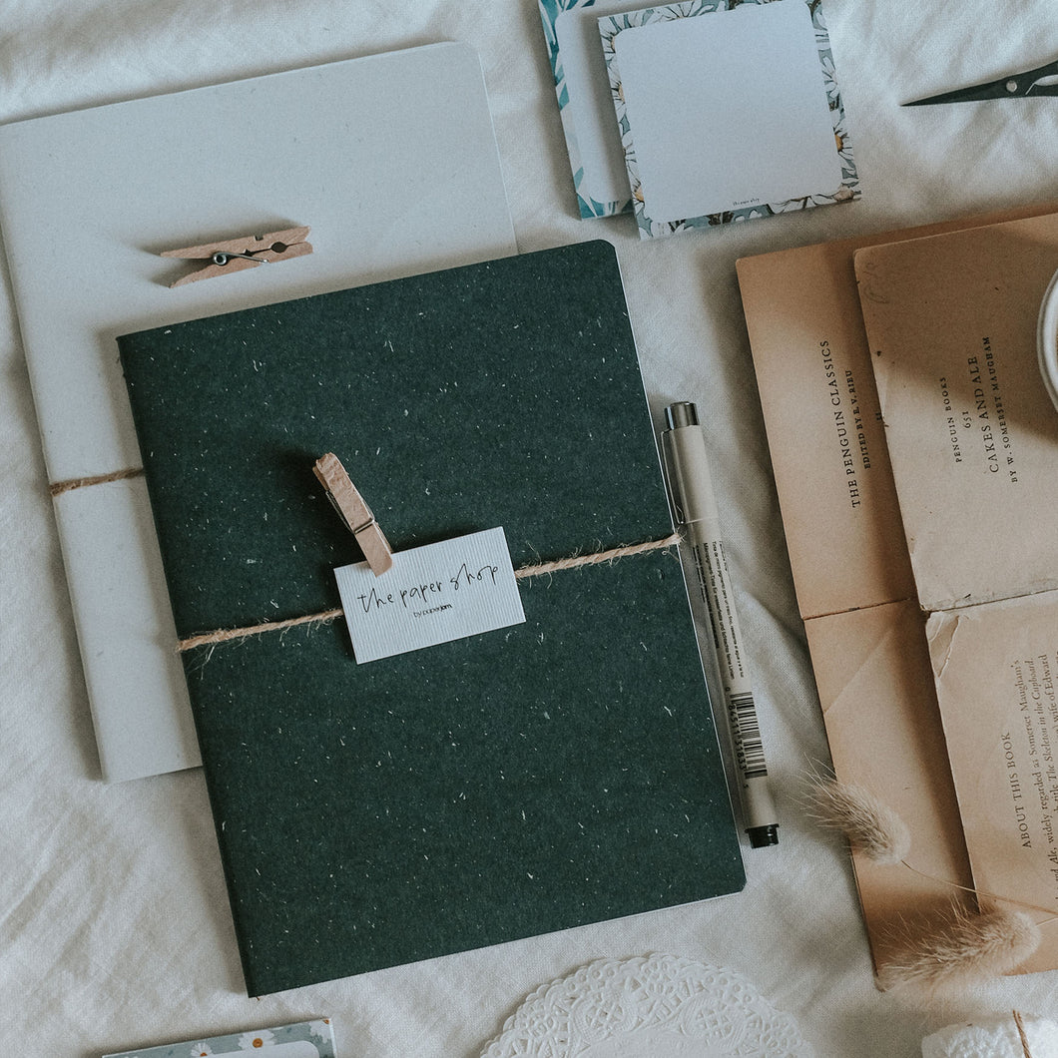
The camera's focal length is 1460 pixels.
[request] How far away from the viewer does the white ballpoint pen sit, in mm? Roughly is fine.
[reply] 453mm
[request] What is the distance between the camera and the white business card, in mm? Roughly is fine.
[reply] 435mm
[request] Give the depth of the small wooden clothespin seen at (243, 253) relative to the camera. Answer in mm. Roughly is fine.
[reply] 443mm
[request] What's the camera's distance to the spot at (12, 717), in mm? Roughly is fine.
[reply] 453mm
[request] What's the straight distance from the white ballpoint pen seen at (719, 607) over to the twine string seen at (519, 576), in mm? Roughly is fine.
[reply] 64mm
